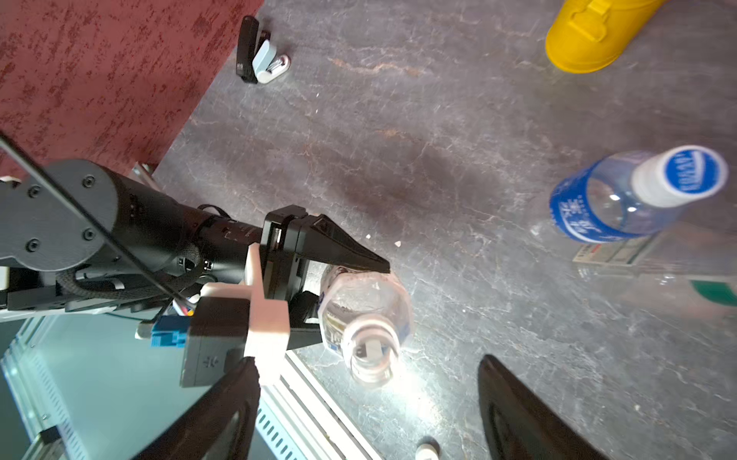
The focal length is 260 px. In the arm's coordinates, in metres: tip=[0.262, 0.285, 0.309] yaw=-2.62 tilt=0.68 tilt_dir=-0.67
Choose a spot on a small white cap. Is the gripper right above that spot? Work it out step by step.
Small white cap: at (661, 187)
Spot straight below the gripper: (393, 337)
Error right in the image ≈ 0.153 m
Error up in the image ≈ 0.080 m
Image right, in the arm's axes = (cos(yaw), sin(yaw)) = (cos(-2.62), sin(-2.62)) = (-0.867, -0.498)
Image up, in the arm's axes = (-sin(yaw), cos(yaw)) = (0.498, -0.867)
Move = error right × image right + error up × image up = 0.153 × (-0.867, -0.498) + 0.080 × (0.498, -0.867) = (-0.093, -0.146) m
New position = tip + move = (0.262, 0.285) + (-0.093, -0.146) = (0.169, 0.139) m
Distance to move = √((-0.093)² + (-0.146)²) = 0.173 m
Lined up (within 0.02 m)? 0.173 ≥ 0.02, so no
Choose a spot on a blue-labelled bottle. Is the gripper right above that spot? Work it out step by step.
Blue-labelled bottle: at (618, 202)
Spot straight below the gripper: (393, 337)
Error right in the image ≈ 0.150 m
Error up in the image ≈ 0.081 m
Image right, in the arm's axes = (cos(yaw), sin(yaw)) = (cos(-2.62), sin(-2.62)) = (-0.867, -0.498)
Image up, in the arm's axes = (-sin(yaw), cos(yaw)) = (0.498, -0.867)
Move = error right × image right + error up × image up = 0.150 × (-0.867, -0.498) + 0.081 × (0.498, -0.867) = (-0.090, -0.145) m
New position = tip + move = (0.262, 0.285) + (-0.090, -0.145) = (0.172, 0.140) m
Distance to move = √((-0.090)² + (-0.145)²) = 0.171 m
Lined up (within 0.02 m)? 0.171 ≥ 0.02, so no
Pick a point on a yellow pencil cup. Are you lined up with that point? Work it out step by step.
Yellow pencil cup: at (595, 27)
Spot straight below the gripper: (393, 337)
Error right in the image ≈ 0.200 m
Error up in the image ≈ 0.286 m
Image right, in the arm's axes = (cos(yaw), sin(yaw)) = (cos(-2.62), sin(-2.62)) = (-0.867, -0.498)
Image up, in the arm's axes = (-sin(yaw), cos(yaw)) = (0.498, -0.867)
Move = error right × image right + error up × image up = 0.200 × (-0.867, -0.498) + 0.286 × (0.498, -0.867) = (-0.031, -0.348) m
New position = tip + move = (0.262, 0.285) + (-0.031, -0.348) = (0.231, -0.063) m
Distance to move = √((-0.031)² + (-0.348)²) = 0.349 m
Lined up (within 0.02 m)? 0.349 ≥ 0.02, so no
